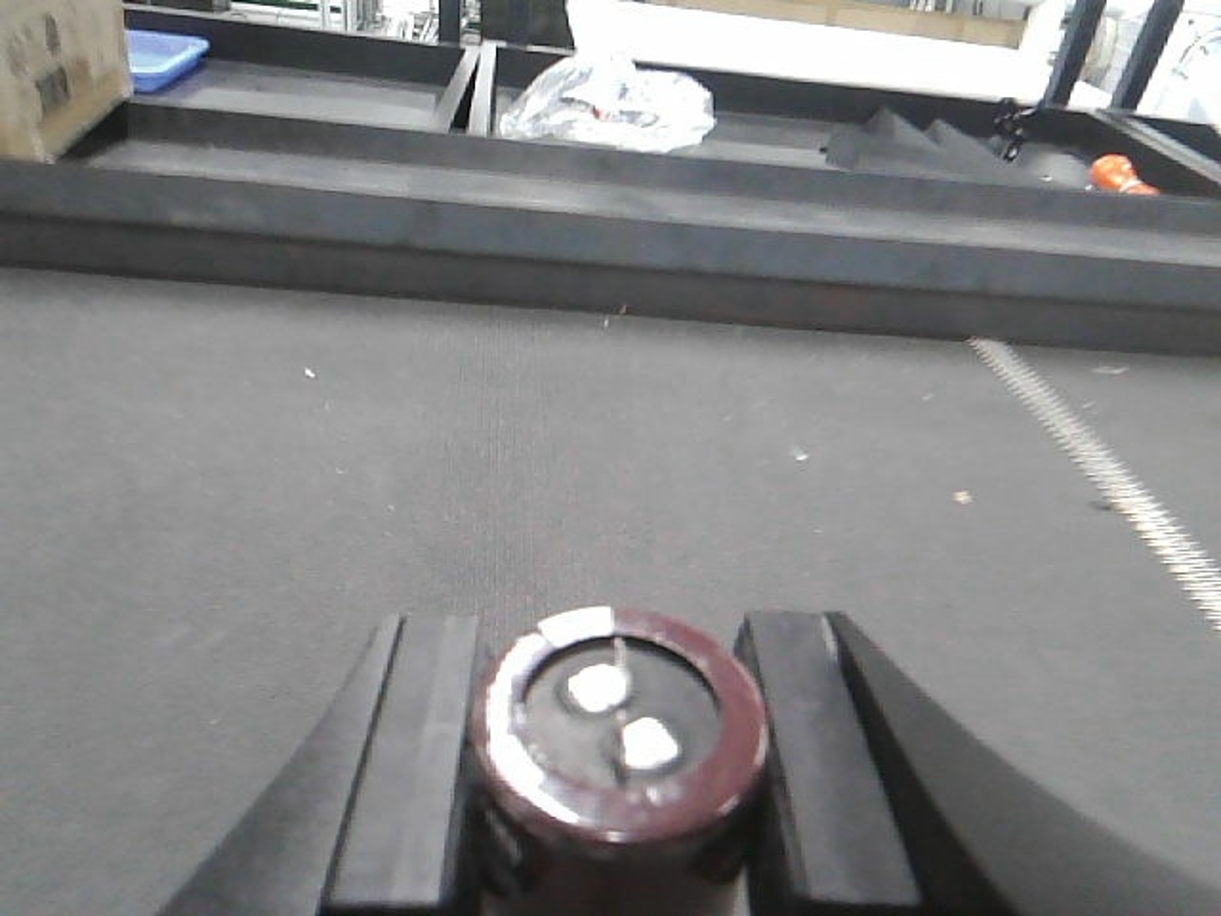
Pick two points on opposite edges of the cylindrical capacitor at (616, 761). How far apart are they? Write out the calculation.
Actual size ≈ 2.7 cm
Edge pixels: (479, 761), (764, 761)
Size in pixels = 764 - 479 = 285 px
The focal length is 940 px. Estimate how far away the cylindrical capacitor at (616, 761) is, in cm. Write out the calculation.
Distance from the camera = focal length × actual size / size in pixels = 940 × 2.7 / 285 = 8.9 cm
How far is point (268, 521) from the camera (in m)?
0.482
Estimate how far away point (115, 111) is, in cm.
84.1
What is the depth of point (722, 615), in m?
0.470
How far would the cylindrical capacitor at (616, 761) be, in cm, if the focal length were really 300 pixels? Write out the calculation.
Distance from the camera = focal length × actual size / size in pixels = 300 × 2.7 / 285 = 2.8 cm
